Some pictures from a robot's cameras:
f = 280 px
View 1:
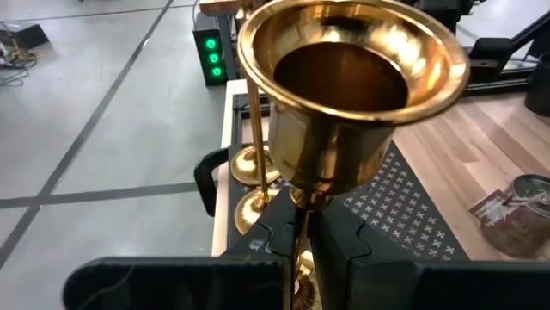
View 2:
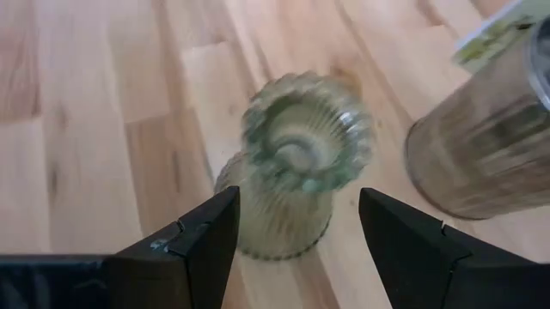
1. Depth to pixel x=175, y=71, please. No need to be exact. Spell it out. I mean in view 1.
two hundred seventy centimetres
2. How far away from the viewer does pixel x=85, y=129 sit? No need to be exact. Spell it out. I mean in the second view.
seventeen centimetres
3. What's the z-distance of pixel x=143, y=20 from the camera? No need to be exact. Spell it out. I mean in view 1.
three hundred eighty-one centimetres
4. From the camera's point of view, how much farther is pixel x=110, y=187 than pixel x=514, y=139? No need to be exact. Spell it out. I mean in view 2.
four centimetres
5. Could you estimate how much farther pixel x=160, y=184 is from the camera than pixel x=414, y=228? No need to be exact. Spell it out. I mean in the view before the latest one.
one hundred thirty-nine centimetres
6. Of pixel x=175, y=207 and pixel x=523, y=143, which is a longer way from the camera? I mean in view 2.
pixel x=175, y=207
